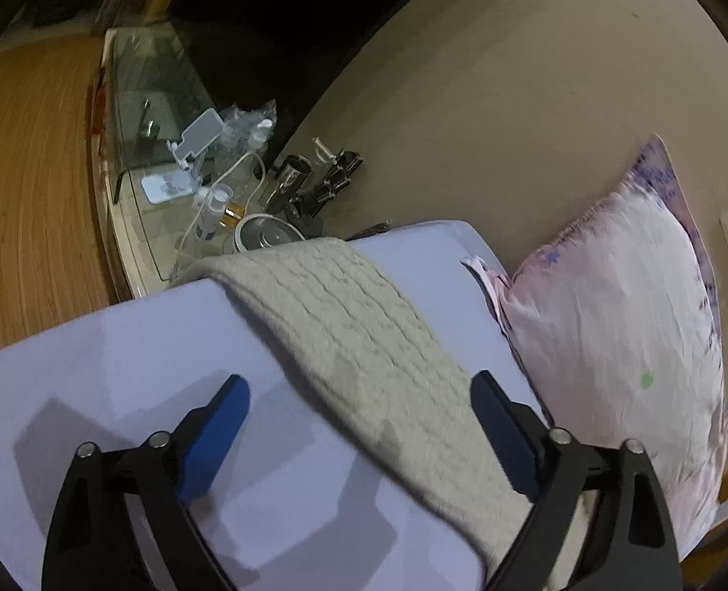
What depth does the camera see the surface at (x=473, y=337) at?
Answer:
Approximately 24.7 cm.
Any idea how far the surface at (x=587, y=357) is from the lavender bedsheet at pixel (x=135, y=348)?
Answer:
Approximately 36.4 cm.
